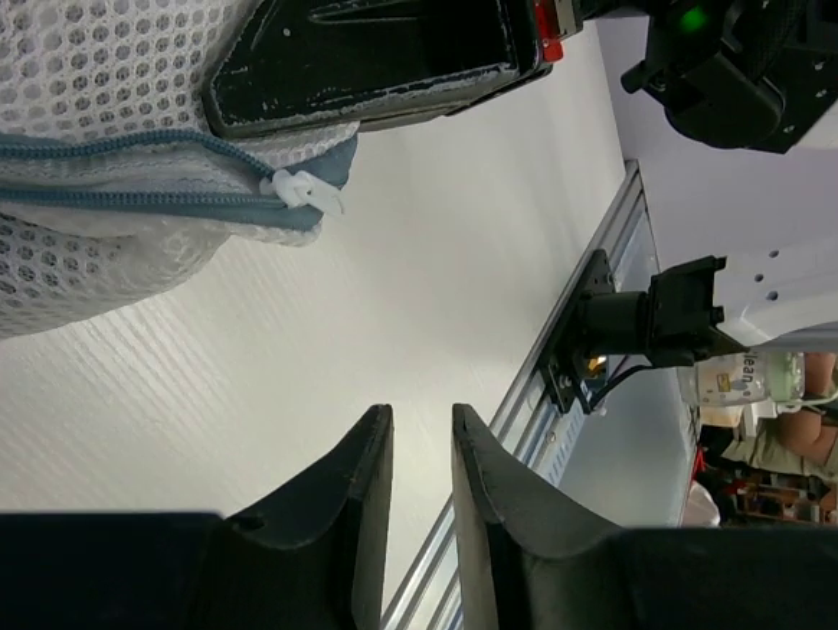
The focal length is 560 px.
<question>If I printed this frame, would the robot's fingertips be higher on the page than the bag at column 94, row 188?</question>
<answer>No</answer>
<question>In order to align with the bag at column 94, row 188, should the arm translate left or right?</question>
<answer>Left</answer>
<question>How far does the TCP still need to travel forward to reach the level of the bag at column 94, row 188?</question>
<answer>0.7 inches</answer>
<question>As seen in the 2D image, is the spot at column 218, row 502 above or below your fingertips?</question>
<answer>Below</answer>
